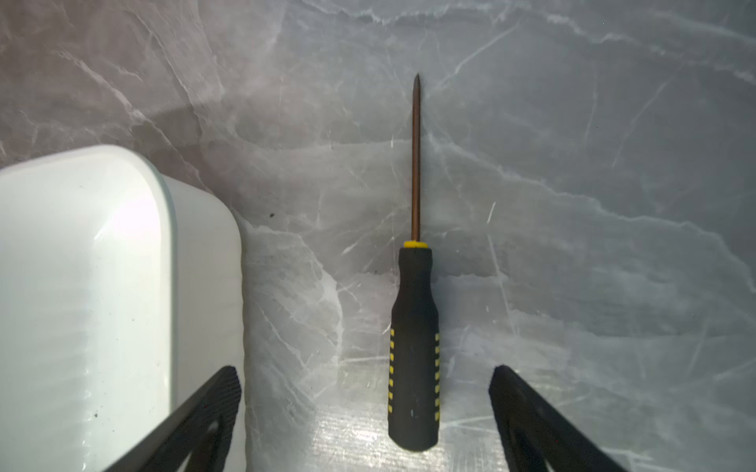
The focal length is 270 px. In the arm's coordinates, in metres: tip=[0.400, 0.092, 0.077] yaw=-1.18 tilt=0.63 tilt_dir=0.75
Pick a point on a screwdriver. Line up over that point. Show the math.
Screwdriver: pixel (413, 359)
Going straight down, the gripper lands at: (389, 345)
Gap right in the image: about 0.012 m
Gap up in the image: about -0.005 m
Image right, in the arm's axes = (cos(yaw), sin(yaw)) = (cos(-1.18), sin(-1.18)) = (0.381, -0.925)
Image up, in the arm's axes = (-sin(yaw), cos(yaw)) = (0.925, 0.381)
Move = gap right * image right + gap up * image up = 0.012 * (0.381, -0.925) + (-0.005) * (0.925, 0.381) = (0.000, -0.013) m
New position = tip + move = (0.400, 0.092) + (0.000, -0.013) = (0.400, 0.079) m
Length of the move = sqrt(0.000^2 + (-0.013)^2) = 0.013 m
Lined up to begin with (within 0.02 m)? 0.013 < 0.02, so yes
